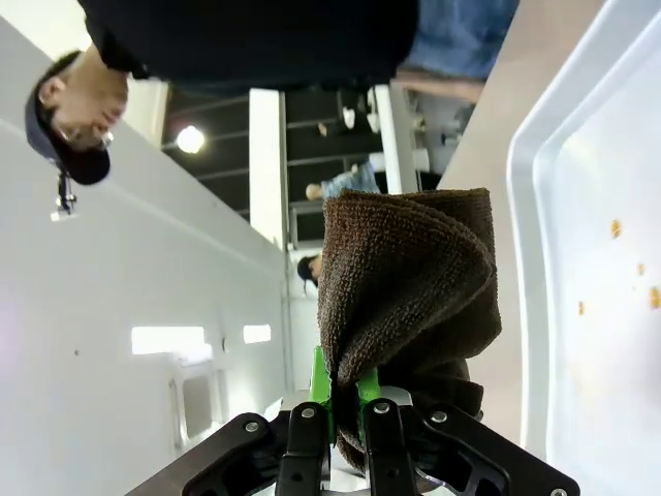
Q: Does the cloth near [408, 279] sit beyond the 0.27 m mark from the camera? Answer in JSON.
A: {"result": false}
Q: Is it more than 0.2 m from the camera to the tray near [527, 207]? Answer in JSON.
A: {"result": true}
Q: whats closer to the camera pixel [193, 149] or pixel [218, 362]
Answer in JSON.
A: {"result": "pixel [218, 362]"}
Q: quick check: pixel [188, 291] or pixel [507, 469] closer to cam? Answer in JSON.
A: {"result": "pixel [507, 469]"}
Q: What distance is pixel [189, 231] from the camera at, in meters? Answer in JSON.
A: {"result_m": 3.026}
